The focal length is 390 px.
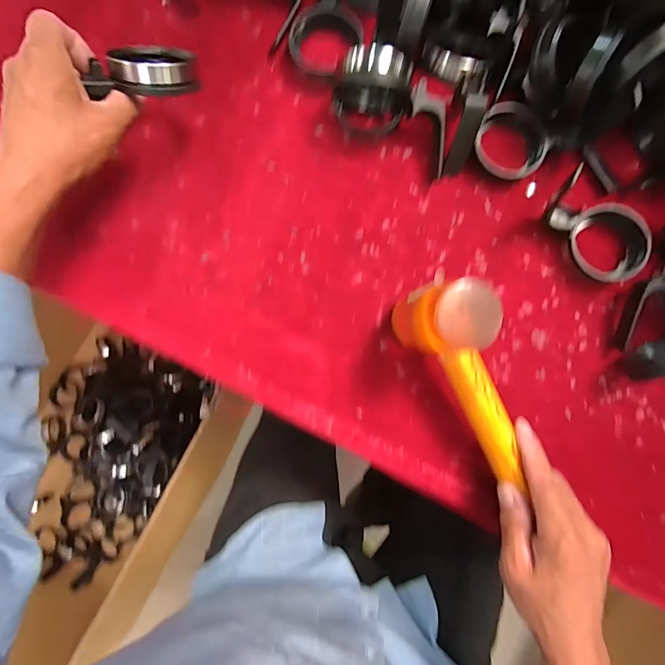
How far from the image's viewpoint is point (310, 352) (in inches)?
14.82

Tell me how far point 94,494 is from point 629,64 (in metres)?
1.27

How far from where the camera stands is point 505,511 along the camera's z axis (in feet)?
1.05

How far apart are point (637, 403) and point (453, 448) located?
0.19 m

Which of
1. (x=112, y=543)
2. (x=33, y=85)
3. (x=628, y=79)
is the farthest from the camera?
(x=112, y=543)

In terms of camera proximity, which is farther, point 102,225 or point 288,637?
point 102,225

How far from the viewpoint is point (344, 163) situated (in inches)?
15.62

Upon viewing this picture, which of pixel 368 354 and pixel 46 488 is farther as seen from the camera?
pixel 46 488

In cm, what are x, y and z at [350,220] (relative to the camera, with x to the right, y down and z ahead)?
(1.8, -11.2, 39.0)

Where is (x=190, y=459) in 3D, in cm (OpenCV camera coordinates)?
(-25.5, 22.8, 70.1)

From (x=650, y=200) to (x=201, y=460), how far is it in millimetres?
767

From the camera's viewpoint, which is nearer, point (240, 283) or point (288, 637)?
point (288, 637)

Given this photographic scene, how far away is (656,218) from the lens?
1.250ft

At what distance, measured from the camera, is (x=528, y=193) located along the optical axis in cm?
40.4

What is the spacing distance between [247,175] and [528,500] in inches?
15.27

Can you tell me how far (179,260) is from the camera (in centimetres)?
37.8

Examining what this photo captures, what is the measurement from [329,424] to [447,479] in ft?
0.40

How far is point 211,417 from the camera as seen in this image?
0.70 m

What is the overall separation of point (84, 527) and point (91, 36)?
1.08 meters

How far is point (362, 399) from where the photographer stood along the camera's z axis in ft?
1.22

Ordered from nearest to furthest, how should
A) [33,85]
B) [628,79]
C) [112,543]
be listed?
[33,85], [628,79], [112,543]

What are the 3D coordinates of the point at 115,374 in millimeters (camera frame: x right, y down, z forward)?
(-585, 113, 1050)

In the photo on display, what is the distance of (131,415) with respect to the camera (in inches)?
36.36
